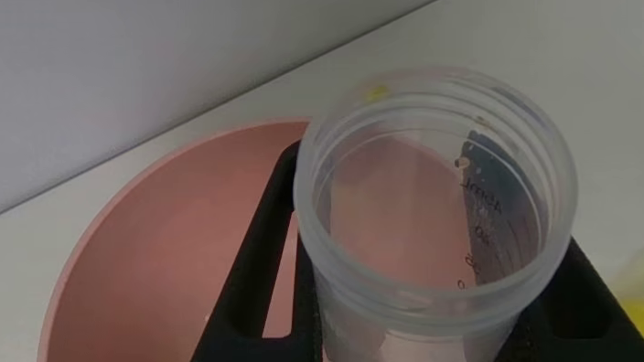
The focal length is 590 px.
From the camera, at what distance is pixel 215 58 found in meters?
0.276

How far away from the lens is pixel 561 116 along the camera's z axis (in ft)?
0.986

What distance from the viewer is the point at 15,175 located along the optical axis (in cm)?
26.3

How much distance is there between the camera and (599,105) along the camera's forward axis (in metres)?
0.303

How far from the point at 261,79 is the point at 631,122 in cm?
19.4

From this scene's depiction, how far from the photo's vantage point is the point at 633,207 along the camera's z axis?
0.276 metres

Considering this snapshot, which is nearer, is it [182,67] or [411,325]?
[411,325]

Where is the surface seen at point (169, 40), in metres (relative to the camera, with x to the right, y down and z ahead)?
(-0.064, -0.060, 0.252)

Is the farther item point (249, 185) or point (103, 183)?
point (103, 183)

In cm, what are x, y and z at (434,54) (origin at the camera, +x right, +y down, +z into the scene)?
(6.2, -6.9, 31.9)

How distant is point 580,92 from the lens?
0.307 m

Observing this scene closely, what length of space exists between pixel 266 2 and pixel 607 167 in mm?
183

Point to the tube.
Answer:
(432, 282)

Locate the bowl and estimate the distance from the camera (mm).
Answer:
(148, 310), 216 mm

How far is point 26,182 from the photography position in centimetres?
27.1

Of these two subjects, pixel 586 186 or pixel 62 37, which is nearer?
pixel 62 37

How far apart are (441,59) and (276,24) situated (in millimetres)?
94

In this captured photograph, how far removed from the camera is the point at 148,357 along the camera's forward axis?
0.213 metres

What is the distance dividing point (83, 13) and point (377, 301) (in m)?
0.187
